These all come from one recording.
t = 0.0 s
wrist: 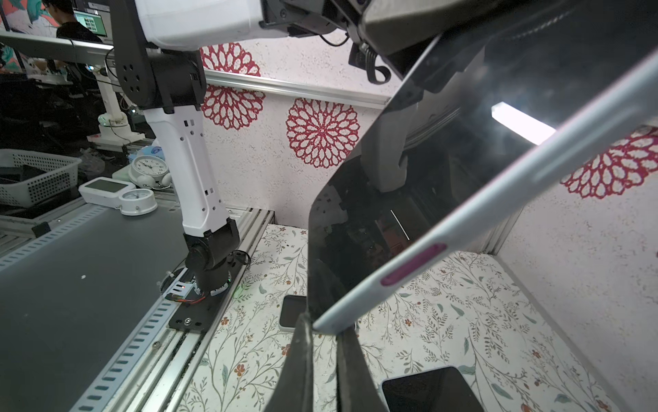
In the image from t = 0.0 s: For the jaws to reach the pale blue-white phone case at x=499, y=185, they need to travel 4 cm to the right, 7 cm up and 2 cm back.
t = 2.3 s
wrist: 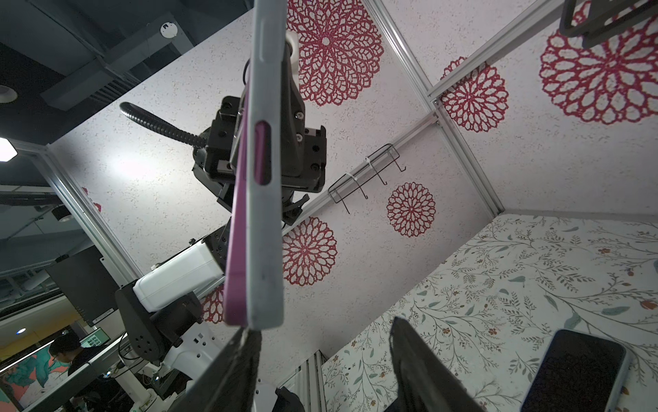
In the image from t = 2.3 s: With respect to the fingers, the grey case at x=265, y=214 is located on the left.
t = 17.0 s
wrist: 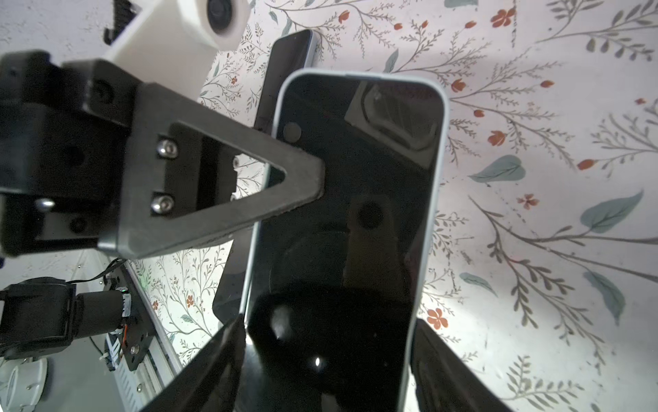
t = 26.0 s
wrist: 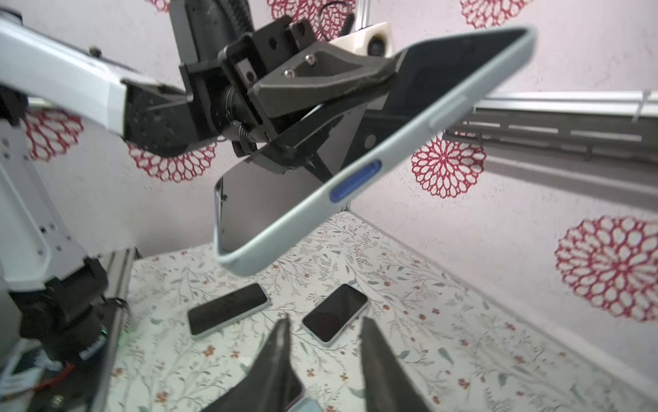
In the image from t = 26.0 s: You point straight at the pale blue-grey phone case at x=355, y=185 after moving 1 cm to the right and 6 cm up.
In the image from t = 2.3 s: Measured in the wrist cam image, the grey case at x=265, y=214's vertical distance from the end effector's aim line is 5 cm up.
